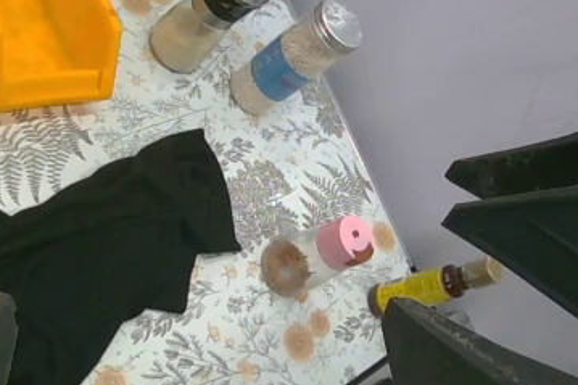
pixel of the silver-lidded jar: (297, 57)
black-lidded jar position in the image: (210, 10)
